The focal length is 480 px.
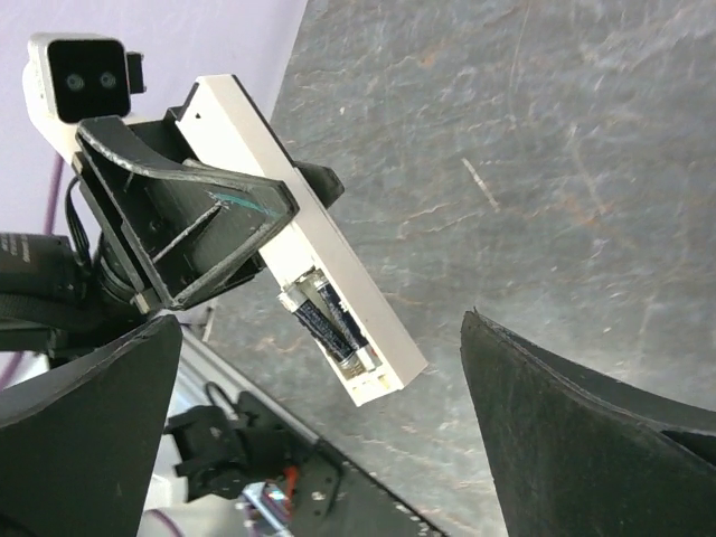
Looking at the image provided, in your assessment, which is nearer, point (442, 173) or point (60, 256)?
point (60, 256)

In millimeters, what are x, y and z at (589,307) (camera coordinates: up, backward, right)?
(-30, -394, 181)

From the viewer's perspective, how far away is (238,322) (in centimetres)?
68.5

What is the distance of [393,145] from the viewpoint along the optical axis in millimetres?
553

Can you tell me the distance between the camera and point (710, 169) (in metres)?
0.359

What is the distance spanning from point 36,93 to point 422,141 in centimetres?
37.7

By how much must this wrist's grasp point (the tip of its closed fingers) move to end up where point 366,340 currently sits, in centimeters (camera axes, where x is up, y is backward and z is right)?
(-1.1, -4.3, 1.5)

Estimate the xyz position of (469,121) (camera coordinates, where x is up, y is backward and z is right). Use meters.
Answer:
(0.148, -0.493, 0.111)

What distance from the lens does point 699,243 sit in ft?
1.168

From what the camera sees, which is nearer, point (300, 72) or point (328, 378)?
point (328, 378)

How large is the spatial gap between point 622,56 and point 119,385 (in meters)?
0.454

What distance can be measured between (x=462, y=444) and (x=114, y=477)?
38.8cm

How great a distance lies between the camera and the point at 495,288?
0.446m

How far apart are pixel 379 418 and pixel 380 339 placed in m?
0.337

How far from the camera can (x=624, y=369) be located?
37.1cm

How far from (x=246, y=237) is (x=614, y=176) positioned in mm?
326

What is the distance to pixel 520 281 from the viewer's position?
1.419ft

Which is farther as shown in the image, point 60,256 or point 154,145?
point 60,256

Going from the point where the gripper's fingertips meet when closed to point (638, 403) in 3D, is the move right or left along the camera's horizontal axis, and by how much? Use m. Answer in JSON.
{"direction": "right", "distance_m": 0.059}

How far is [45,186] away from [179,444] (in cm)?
38.2

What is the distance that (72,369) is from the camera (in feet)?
0.310

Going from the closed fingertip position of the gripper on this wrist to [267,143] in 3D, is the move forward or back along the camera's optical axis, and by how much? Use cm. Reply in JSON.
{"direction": "forward", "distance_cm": 5.2}

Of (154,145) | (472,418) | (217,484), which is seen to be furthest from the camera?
(217,484)

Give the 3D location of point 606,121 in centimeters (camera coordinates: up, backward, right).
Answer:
(12.1, -40.9, 20.3)

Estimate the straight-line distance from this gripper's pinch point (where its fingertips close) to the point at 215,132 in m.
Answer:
0.103

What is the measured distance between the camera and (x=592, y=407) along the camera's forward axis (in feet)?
0.266

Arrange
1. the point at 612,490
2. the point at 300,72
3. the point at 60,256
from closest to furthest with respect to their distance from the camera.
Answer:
the point at 612,490
the point at 60,256
the point at 300,72
